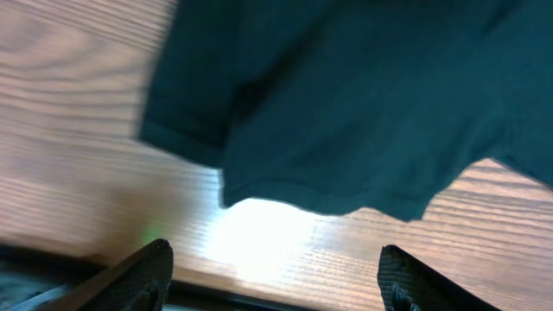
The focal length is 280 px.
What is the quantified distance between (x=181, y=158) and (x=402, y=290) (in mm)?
156

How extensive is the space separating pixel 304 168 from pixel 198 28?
0.106m

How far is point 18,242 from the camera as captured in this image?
0.247m

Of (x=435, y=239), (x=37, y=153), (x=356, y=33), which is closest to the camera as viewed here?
(x=356, y=33)

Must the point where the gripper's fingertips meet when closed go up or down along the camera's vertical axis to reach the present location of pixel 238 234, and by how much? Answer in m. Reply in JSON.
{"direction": "down", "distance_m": 0.030}

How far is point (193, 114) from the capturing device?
173 millimetres

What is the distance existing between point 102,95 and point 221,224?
12.2 cm

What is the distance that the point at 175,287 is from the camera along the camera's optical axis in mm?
271

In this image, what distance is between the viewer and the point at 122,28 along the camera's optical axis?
149 mm

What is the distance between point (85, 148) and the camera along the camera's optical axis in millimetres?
190

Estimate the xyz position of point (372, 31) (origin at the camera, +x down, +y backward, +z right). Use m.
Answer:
(-0.063, -0.140, 0.048)

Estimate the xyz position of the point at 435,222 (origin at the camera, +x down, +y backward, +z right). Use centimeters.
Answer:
(5.0, -20.9, 11.8)

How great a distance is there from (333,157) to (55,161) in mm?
195

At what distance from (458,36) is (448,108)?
1.56 inches

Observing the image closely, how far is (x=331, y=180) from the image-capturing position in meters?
0.193

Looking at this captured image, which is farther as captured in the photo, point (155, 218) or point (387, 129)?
point (155, 218)

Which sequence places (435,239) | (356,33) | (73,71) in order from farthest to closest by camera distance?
(435,239)
(73,71)
(356,33)

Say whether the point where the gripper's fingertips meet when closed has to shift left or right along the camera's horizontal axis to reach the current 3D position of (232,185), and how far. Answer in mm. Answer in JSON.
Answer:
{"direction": "left", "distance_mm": 31}

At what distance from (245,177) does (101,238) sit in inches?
5.77

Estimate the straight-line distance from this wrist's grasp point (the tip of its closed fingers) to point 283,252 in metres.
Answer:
0.149

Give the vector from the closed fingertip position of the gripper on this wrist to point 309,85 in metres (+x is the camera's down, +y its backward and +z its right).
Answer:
(-0.073, -0.063, 0.019)

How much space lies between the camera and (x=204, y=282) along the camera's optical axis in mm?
264

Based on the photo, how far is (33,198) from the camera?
21.8 cm

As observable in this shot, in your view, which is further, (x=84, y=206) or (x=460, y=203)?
(x=84, y=206)

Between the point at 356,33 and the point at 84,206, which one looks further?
the point at 84,206

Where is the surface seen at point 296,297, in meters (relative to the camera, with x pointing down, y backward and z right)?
(0.136, -0.268, 0.018)

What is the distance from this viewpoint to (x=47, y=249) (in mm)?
250
